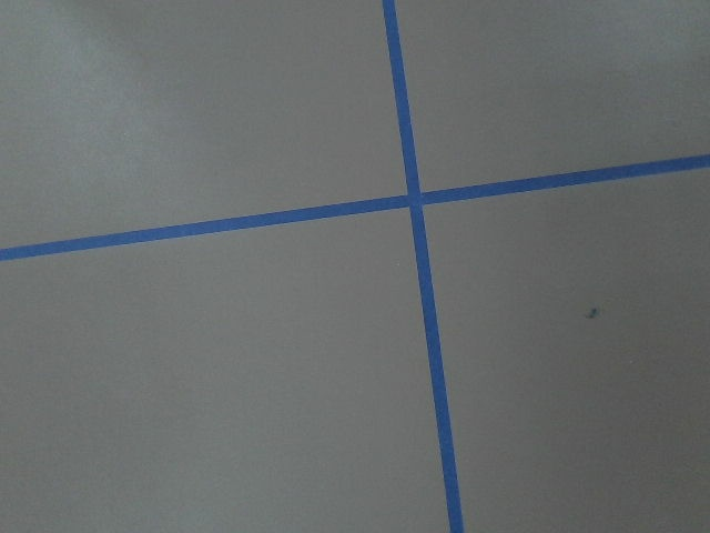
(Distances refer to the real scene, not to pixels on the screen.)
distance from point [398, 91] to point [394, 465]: 29.2 centimetres
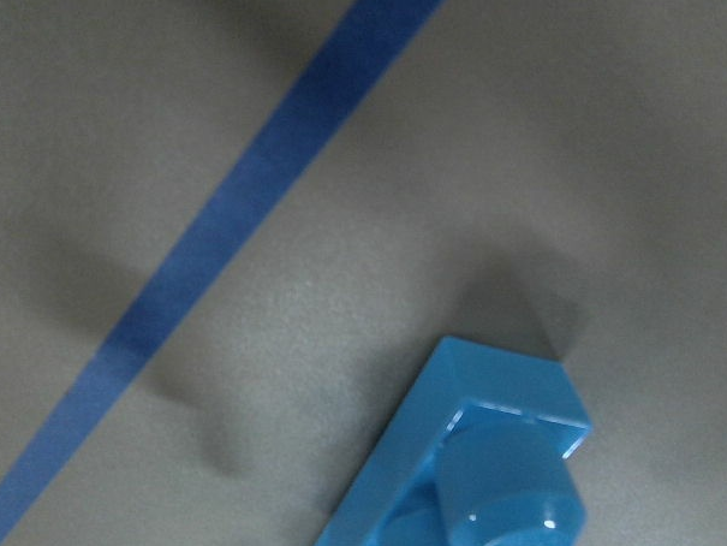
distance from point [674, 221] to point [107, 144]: 10.6 centimetres
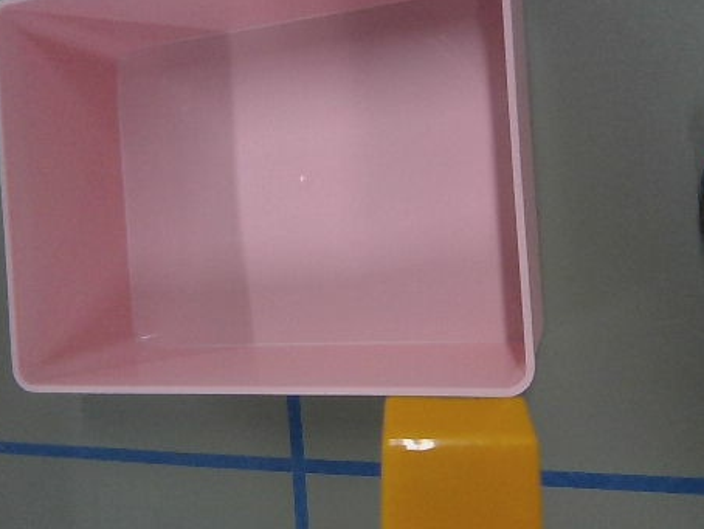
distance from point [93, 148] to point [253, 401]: 21.4 centimetres
